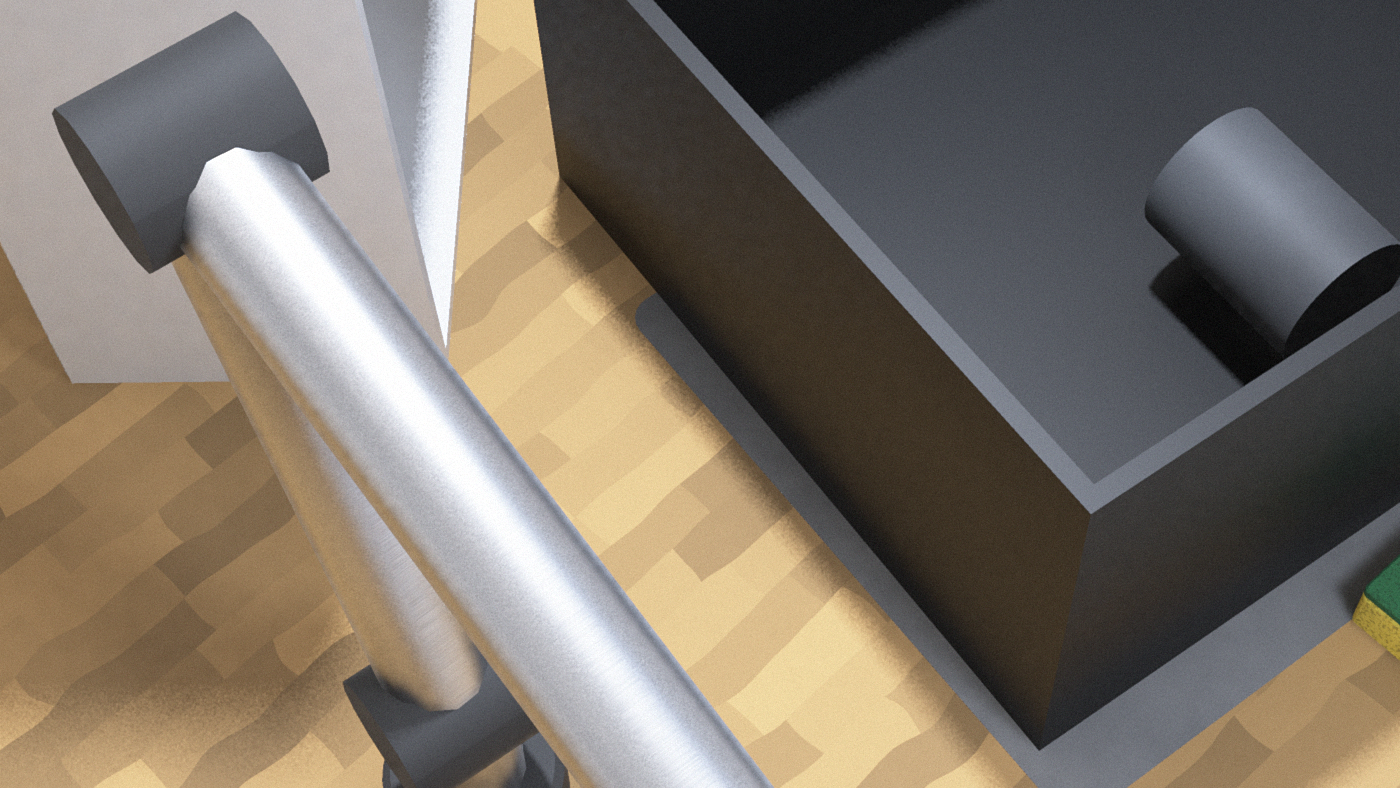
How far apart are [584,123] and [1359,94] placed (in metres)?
0.416

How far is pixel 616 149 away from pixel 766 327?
0.409 ft

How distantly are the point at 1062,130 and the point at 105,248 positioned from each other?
0.495m

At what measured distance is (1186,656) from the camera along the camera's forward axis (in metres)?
1.056

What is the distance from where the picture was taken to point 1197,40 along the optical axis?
1.244 metres

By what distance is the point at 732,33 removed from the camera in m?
1.200

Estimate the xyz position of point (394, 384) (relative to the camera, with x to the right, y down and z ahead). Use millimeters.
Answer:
(-93, -3, 705)

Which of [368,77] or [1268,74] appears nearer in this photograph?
[368,77]

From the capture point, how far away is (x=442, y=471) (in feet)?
2.285

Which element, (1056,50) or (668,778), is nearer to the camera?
(668,778)

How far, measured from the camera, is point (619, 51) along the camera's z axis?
1.031 meters

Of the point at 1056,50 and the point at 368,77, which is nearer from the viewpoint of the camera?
the point at 368,77

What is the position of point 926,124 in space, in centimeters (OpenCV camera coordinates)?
(12.0, -14.3, 122.1)

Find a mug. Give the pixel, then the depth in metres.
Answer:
[1271,230], 1.066 metres

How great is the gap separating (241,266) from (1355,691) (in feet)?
1.887

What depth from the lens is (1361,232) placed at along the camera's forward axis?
41.68 inches

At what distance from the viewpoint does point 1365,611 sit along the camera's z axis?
3.432ft

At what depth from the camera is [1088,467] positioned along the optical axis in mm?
1107
